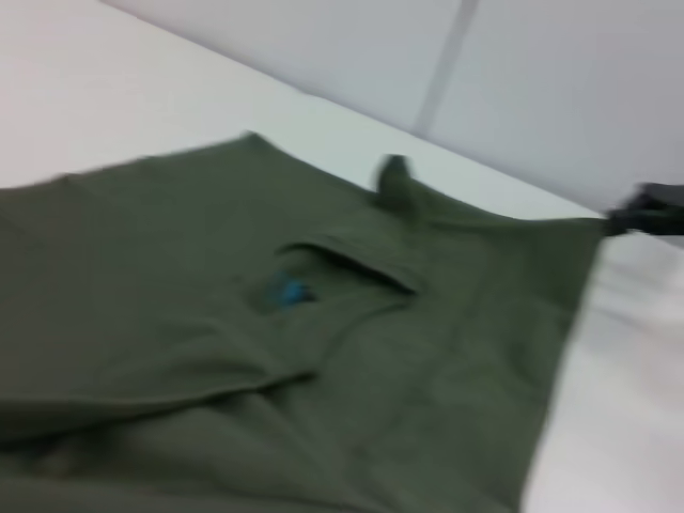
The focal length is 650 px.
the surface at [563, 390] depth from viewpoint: 45.8 cm.
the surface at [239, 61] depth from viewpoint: 100.5 cm.
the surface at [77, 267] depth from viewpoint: 41.0 cm.
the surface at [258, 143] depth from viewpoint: 68.4 cm.
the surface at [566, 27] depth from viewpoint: 79.1 cm.
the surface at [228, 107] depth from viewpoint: 78.6 cm.
